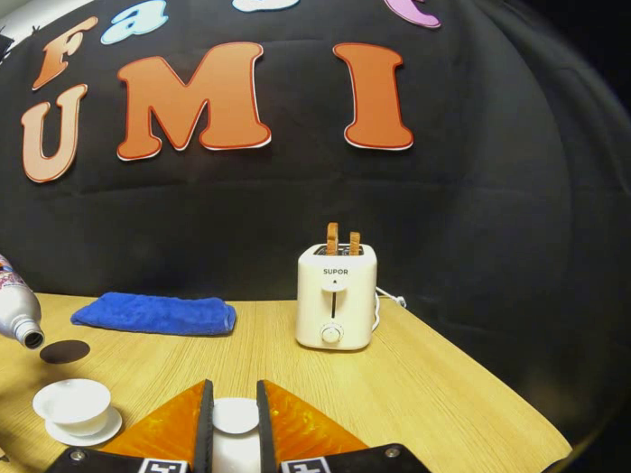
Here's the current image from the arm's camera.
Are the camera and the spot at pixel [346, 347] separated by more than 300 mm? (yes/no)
Yes.

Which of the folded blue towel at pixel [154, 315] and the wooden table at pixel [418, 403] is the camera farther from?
The folded blue towel.

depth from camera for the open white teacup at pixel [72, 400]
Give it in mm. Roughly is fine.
151 mm.

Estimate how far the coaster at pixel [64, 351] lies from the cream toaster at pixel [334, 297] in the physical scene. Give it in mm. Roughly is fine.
469 mm.

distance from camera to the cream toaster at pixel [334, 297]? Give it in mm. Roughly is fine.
406 mm.

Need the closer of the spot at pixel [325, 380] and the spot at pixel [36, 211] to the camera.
The spot at pixel [325, 380].

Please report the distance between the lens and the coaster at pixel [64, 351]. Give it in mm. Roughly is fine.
310 mm.

